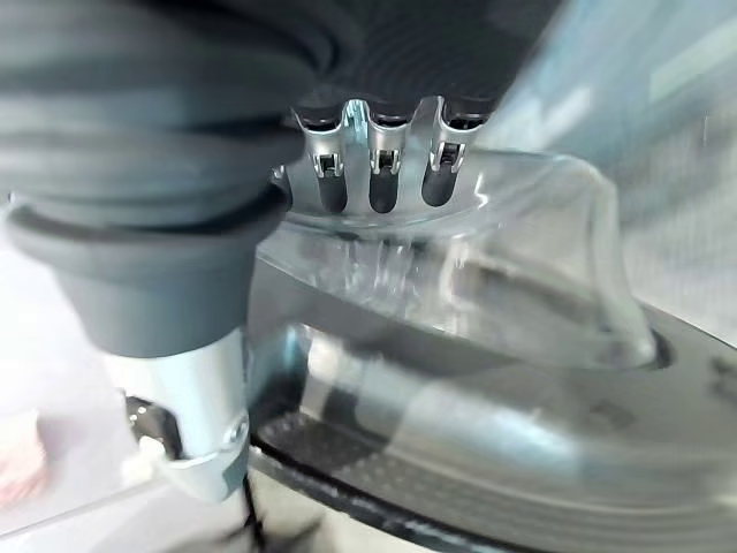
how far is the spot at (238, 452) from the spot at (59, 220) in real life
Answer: Straight line: 49 millimetres.
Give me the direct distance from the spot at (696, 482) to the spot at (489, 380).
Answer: The distance is about 86 millimetres.
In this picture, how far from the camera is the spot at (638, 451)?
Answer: I'd say 147 millimetres.
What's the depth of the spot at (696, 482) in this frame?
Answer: 135 millimetres, roughly.
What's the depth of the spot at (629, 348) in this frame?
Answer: The spot at (629, 348) sits about 174 millimetres away.
